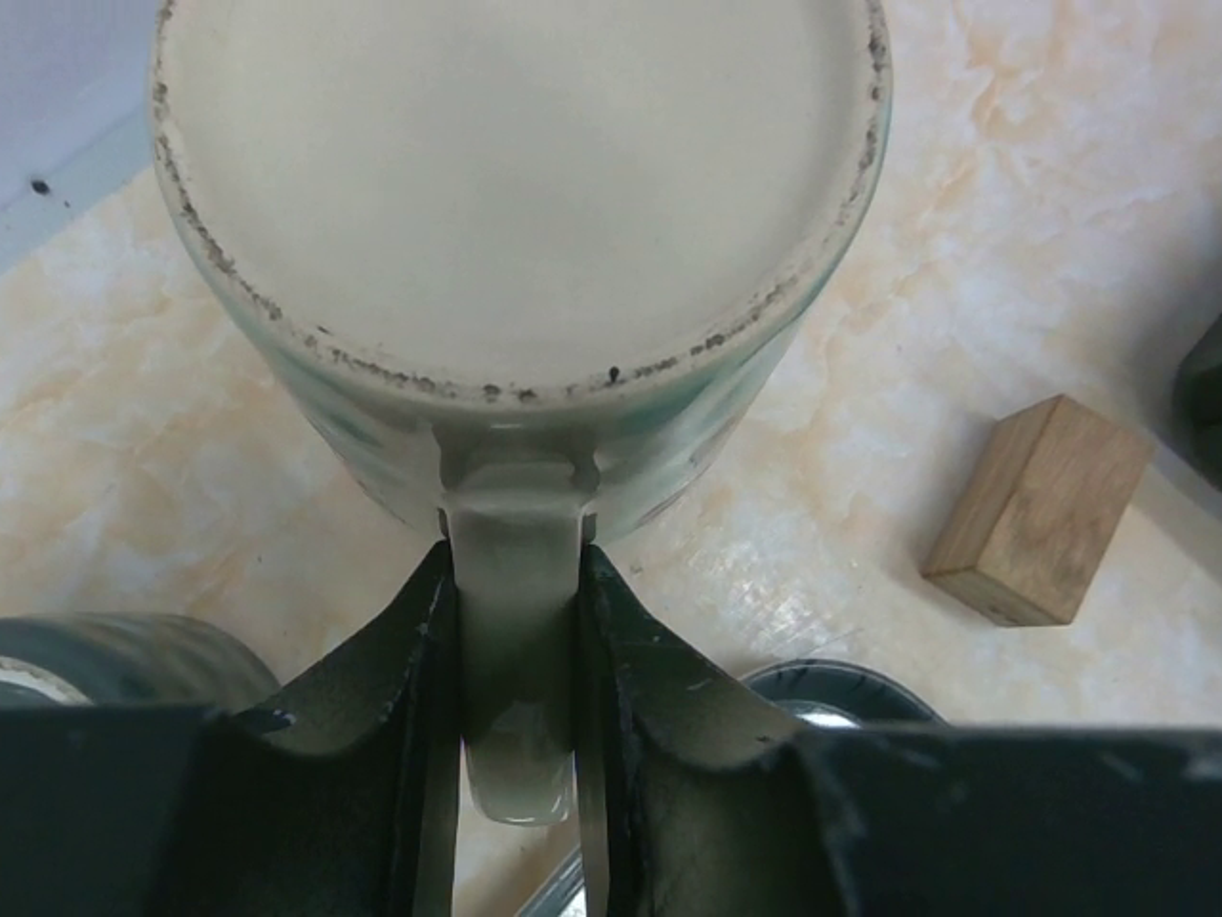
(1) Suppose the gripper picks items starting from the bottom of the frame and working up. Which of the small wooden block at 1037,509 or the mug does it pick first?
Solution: the small wooden block
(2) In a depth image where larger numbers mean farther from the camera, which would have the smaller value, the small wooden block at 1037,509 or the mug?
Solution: the mug
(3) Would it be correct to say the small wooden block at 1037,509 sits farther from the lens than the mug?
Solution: yes
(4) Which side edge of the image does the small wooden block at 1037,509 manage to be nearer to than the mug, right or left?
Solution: right
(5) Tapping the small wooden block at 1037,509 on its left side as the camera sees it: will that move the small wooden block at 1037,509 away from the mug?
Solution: yes
